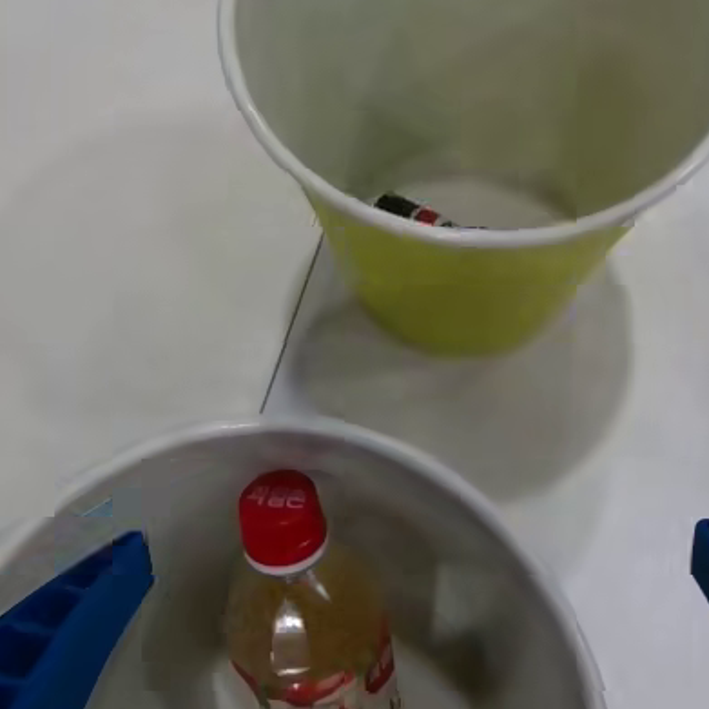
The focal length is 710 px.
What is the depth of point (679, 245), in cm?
49.0
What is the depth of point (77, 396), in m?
0.47
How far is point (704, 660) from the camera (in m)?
0.42
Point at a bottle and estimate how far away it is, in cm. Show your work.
Pixel: (312, 635)
Edge pixels: (248, 681), (389, 634)
Apparent size = √((389 − 248)² + (681 − 634)²) = 149 px
Real size ≈ 5.9 cm
Distance from the camera = focal length × real size ÷ apparent size = 710 × 5.9 ÷ 149 = 28.1 cm
